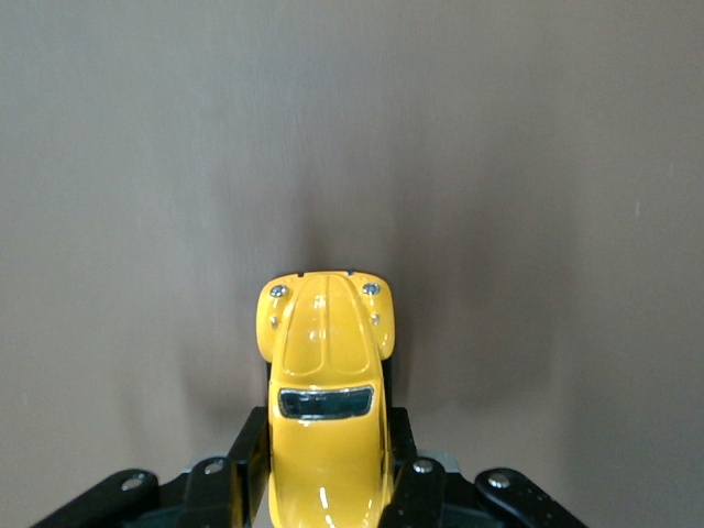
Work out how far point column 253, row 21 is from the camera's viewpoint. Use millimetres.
roughly 144 mm
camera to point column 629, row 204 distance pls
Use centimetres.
roughly 15.7 cm
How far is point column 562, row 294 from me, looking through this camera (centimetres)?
roughly 16.1 cm
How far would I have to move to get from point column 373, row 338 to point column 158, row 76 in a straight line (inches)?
roughly 4.5 in
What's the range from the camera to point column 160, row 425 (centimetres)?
roughly 16.1 cm
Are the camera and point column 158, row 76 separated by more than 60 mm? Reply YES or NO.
YES
